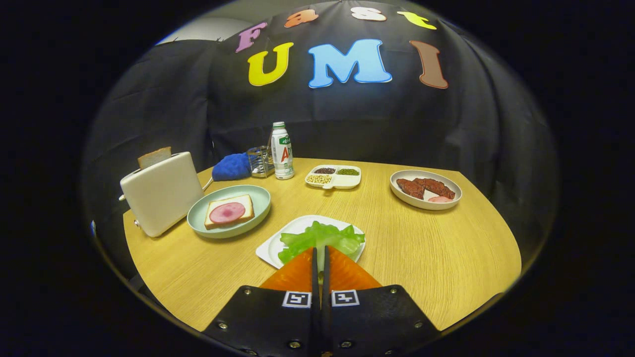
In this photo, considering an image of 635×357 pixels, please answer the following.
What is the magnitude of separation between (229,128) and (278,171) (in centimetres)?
65.0

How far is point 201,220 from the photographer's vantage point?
0.943 feet

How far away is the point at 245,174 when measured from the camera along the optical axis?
53.8 centimetres

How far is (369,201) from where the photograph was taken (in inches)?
14.52

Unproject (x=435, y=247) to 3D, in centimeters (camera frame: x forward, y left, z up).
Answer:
(19.9, -18.7, -11.8)

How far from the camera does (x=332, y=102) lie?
600 millimetres

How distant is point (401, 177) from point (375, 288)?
0.458 metres

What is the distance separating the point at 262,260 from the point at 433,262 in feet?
0.852

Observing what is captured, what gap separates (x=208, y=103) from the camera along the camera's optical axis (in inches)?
31.92

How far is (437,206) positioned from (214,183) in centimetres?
68.7

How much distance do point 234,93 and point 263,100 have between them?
0.847 feet

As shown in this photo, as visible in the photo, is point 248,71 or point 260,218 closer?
point 260,218

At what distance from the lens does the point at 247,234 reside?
0.272 m

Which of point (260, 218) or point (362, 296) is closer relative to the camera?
point (362, 296)

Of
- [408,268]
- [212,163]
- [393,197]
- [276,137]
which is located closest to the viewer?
[408,268]

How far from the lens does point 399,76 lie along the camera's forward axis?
44.5cm

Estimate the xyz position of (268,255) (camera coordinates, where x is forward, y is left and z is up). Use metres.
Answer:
(0.210, 0.079, -0.120)

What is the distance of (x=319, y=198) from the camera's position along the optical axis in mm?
399

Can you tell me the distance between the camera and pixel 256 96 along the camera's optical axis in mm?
700

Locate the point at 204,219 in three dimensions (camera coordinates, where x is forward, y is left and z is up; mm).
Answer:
(294, 271, -93)

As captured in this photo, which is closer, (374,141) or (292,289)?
(292,289)

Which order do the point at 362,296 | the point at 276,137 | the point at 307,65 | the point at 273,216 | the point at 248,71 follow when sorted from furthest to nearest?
1. the point at 248,71
2. the point at 307,65
3. the point at 276,137
4. the point at 273,216
5. the point at 362,296

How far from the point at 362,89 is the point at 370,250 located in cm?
63.6
